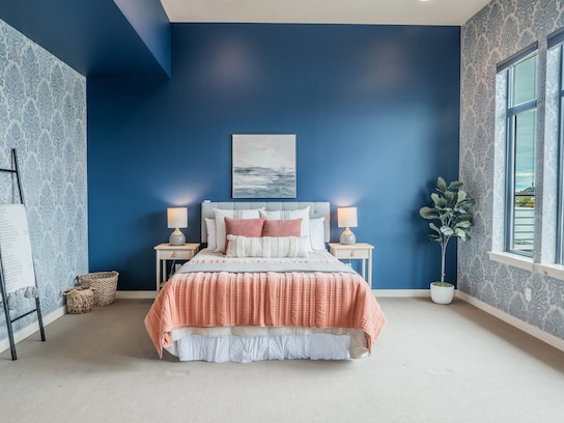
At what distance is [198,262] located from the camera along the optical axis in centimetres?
356

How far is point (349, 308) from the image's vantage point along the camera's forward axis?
2.93 meters

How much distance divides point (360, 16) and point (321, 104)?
3.63 feet

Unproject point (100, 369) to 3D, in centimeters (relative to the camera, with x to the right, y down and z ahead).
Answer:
(-134, 116, 275)

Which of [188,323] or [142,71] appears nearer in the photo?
[188,323]

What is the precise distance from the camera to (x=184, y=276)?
3001mm

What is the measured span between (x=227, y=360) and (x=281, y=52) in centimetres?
371

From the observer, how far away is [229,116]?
15.8 feet

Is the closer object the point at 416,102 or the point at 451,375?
the point at 451,375

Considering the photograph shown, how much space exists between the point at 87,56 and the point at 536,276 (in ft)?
16.1

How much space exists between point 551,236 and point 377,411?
242cm

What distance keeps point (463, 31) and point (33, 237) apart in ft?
18.0

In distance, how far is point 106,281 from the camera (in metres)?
4.39

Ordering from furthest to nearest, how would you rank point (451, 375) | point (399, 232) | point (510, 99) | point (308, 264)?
point (399, 232)
point (510, 99)
point (308, 264)
point (451, 375)

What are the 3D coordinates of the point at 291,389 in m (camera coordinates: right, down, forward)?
(0.06, 1.17, 2.53)

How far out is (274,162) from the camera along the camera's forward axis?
4.86 meters

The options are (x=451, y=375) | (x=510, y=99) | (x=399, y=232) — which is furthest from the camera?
(x=399, y=232)

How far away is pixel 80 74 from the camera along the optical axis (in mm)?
4510

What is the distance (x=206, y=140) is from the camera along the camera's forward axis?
15.8 ft

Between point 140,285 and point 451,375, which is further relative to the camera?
point 140,285

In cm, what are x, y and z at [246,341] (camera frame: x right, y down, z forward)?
(-28, 100, 293)

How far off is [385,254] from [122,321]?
3.21 meters

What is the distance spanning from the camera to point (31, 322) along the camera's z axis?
3498 millimetres
